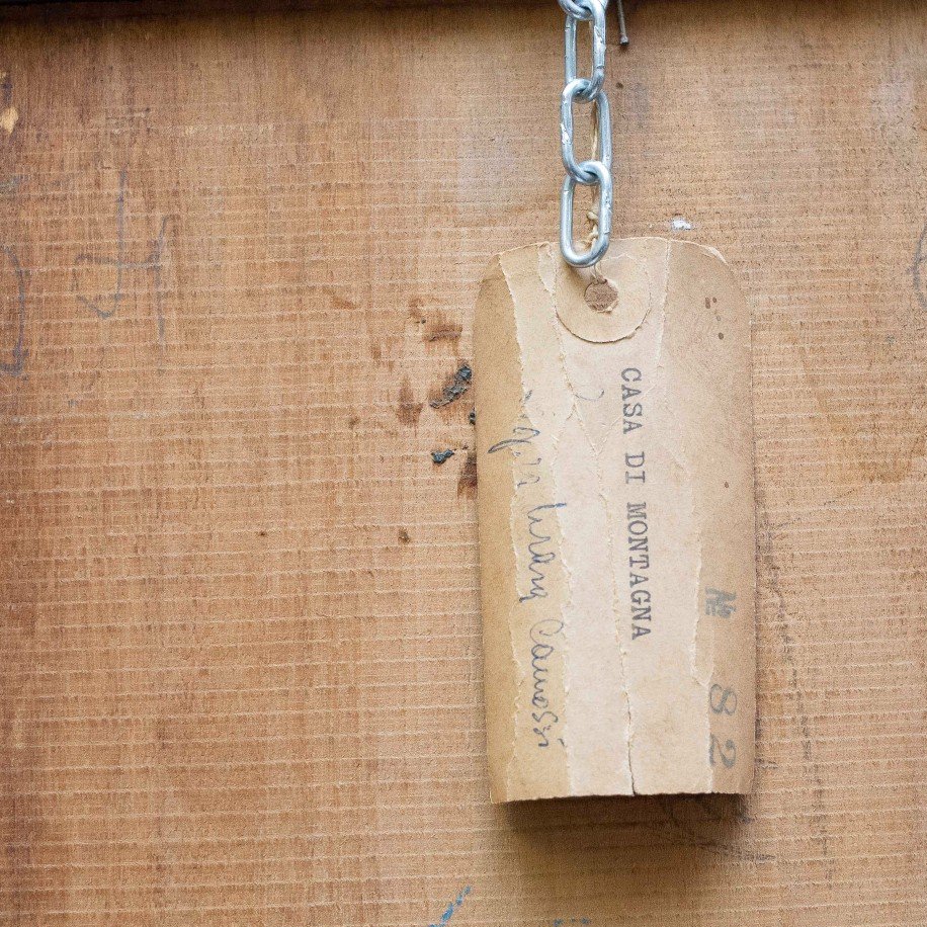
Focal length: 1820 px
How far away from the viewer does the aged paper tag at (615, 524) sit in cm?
39.3
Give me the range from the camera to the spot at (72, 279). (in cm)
42.4
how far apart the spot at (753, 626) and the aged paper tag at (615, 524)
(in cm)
4.1
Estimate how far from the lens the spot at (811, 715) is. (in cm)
41.6
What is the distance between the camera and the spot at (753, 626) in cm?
40.9
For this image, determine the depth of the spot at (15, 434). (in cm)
42.2
